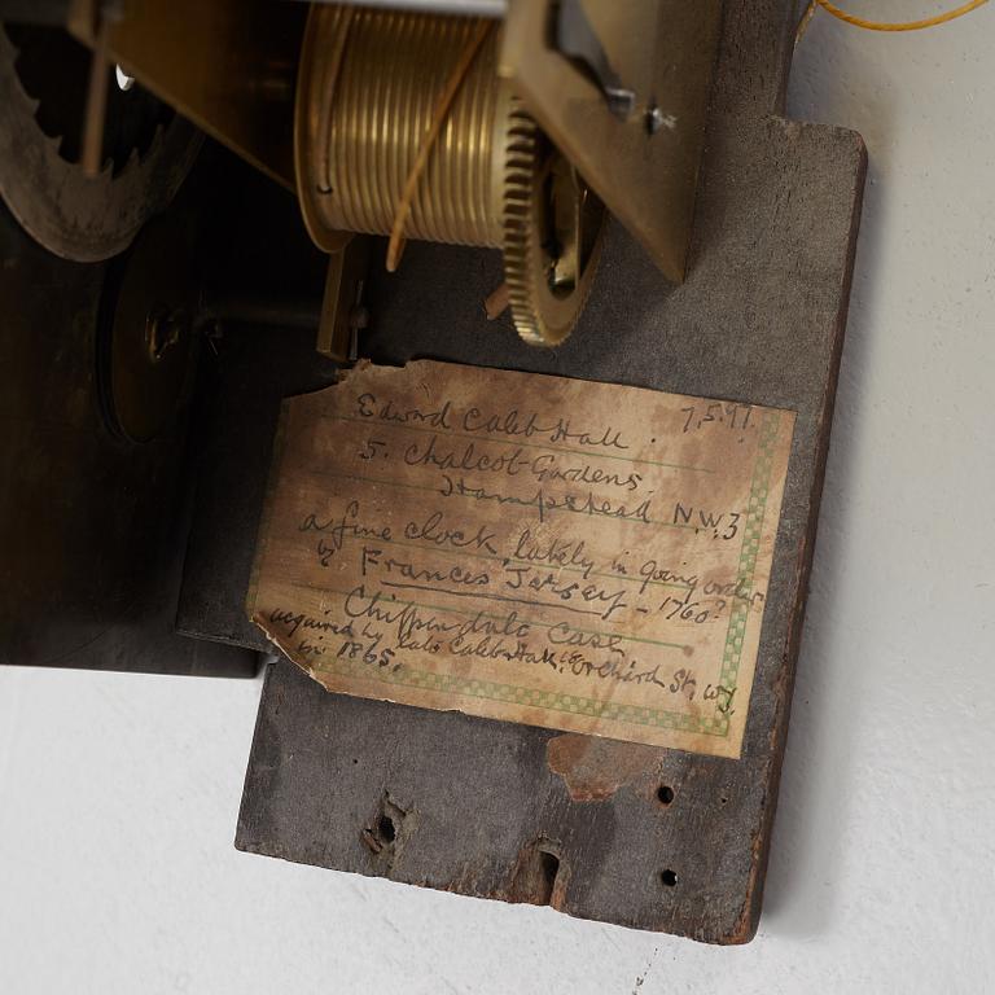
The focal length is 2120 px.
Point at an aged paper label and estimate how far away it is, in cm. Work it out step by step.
Position in the image: (525, 547)
Opposite edges: (264, 516), (766, 578)
Size in the image = sqrt((766 - 264)^2 + (578 - 516)^2) = 506 px
Real size ≈ 11.6 cm
Depth = focal length * real size / size in the image = 2120 * 11.6 / 506 = 48.6 cm
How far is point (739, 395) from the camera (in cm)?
47.8
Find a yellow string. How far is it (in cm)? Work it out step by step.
Position in the image: (429, 141)
Opposite edges: (388, 268), (483, 20)
Size in the image = sqrt((483 - 388)^2 + (268 - 20)^2) = 266 px
Real size ≈ 5.3 cm
Depth = focal length * real size / size in the image = 2120 * 5.3 / 266 = 42.2 cm
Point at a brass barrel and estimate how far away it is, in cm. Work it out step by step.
Position in the image: (391, 125)
Opposite edges: (350, 8), (443, 241)
Size in the image = sqrt((443 - 350)^2 + (241 - 8)^2) = 251 px
Real size ≈ 5.1 cm
Depth = focal length * real size / size in the image = 2120 * 5.1 / 251 = 43.1 cm
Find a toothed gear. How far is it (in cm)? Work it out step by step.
Position in the image: (537, 240)
Opposite edges: (516, 100), (555, 343)
Size in the image = sqrt((555 - 516)^2 + (343 - 100)^2) = 246 px
Real size ≈ 5.0 cm
Depth = focal length * real size / size in the image = 2120 * 5.0 / 246 = 43.1 cm
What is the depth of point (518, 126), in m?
0.415
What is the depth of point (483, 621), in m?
0.488
